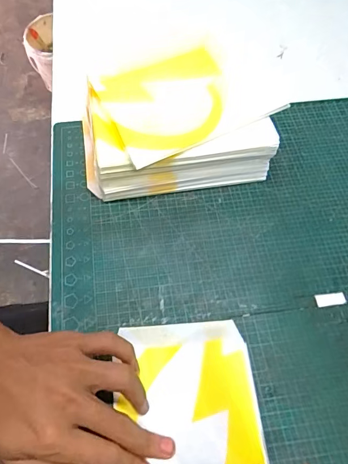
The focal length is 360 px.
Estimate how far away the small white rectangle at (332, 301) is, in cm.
33.3
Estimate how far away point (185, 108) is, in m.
0.353
